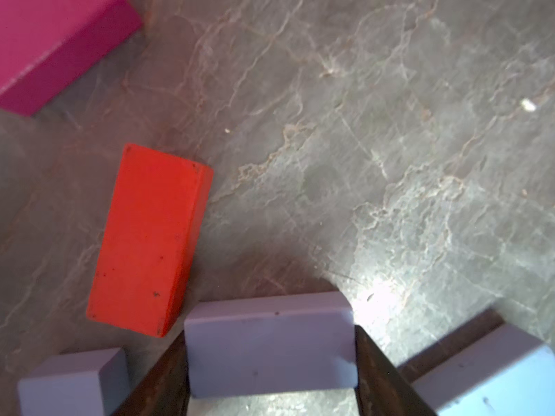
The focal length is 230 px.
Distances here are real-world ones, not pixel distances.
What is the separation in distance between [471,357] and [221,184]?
0.117 metres

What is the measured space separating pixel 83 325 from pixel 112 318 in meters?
0.029

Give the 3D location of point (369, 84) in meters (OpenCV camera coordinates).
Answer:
(0.037, -0.046, 0.095)

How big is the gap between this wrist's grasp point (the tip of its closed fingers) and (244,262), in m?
0.031

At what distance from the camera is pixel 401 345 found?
0.099 meters

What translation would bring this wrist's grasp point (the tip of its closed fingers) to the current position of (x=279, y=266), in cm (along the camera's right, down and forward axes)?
(0.3, -2.7, 0.2)

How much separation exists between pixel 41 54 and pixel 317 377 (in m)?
0.143

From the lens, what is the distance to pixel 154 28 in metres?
0.092

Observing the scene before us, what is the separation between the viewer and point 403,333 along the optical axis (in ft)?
0.325

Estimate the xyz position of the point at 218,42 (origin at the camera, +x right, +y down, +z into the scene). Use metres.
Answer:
(-0.024, -0.062, 0.093)

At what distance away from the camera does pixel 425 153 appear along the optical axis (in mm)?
96

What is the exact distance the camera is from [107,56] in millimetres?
93

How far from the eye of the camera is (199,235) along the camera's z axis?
0.315 feet

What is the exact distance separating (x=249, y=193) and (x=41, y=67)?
0.085m

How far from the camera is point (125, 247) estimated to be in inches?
3.20

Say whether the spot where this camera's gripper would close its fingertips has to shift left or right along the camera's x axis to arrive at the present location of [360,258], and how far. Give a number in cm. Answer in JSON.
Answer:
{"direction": "right", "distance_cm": 3.6}

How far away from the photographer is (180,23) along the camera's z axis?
0.093 m

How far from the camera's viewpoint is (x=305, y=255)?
0.097 metres

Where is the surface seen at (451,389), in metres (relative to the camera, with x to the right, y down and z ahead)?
(0.064, 0.062, 0.087)

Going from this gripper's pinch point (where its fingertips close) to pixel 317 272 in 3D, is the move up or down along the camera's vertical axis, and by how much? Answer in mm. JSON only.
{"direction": "up", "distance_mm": 25}

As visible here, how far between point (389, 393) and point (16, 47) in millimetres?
158

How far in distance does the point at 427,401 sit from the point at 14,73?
0.185 m
